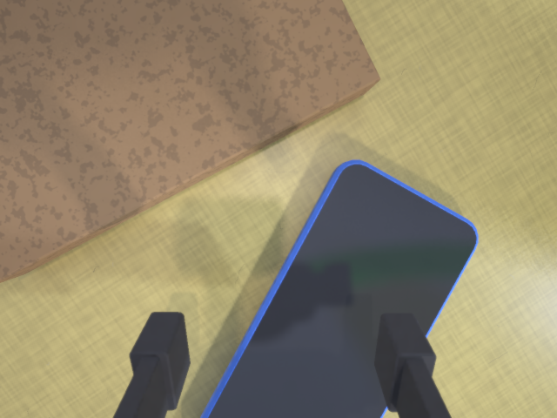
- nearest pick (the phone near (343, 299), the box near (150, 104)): the box
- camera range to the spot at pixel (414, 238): 0.150 m
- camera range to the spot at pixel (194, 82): 0.127 m
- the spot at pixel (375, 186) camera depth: 0.148 m
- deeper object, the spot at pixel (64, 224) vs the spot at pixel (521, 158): the spot at pixel (521, 158)
